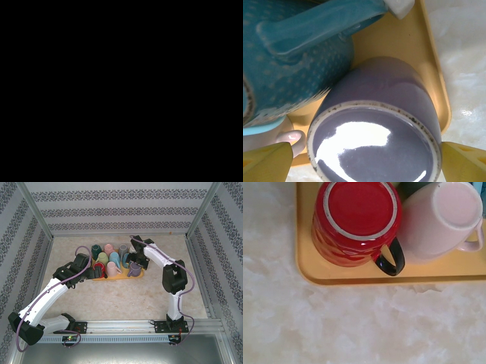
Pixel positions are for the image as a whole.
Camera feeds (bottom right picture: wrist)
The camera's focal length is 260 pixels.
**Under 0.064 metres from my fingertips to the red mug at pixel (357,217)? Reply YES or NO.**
NO.

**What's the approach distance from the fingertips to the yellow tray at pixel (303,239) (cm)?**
The yellow tray at pixel (303,239): 21.8 centimetres.

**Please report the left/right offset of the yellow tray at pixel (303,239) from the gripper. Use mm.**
Approximately 73 millimetres to the left.

